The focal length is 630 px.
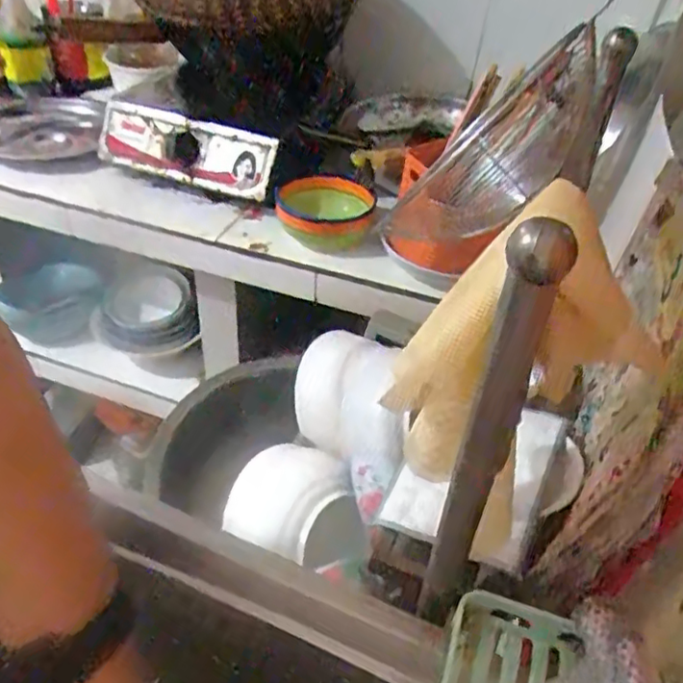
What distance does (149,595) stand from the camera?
0.393 meters

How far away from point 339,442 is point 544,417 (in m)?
0.203

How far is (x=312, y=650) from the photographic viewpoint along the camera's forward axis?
1.243ft

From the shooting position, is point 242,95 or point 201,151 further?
point 242,95

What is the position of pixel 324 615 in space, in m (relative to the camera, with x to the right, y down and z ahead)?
(-0.010, 0.165, 0.379)

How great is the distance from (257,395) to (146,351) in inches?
12.25

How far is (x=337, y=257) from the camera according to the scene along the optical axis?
0.814 m

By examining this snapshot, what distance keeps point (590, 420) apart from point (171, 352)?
762 millimetres

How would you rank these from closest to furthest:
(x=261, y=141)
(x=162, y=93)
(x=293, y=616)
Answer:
(x=293, y=616)
(x=261, y=141)
(x=162, y=93)

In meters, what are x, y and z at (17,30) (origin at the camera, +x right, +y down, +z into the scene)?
(-0.553, -0.532, 1.076)

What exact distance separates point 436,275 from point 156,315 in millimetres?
564

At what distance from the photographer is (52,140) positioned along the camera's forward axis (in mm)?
977

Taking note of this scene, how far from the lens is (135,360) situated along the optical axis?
43.43 inches

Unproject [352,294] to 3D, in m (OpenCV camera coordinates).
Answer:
(0.014, -0.061, 0.824)

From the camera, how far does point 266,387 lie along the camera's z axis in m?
0.902

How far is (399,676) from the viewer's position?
14.50 inches

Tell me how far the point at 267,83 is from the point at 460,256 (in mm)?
392

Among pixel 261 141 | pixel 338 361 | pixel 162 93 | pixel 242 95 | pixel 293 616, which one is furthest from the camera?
pixel 162 93

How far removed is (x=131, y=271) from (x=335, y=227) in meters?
0.467

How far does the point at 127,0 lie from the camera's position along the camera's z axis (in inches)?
41.28

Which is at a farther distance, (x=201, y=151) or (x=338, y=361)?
(x=201, y=151)

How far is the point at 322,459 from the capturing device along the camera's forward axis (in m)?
0.606

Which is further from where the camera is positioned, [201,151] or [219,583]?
[201,151]
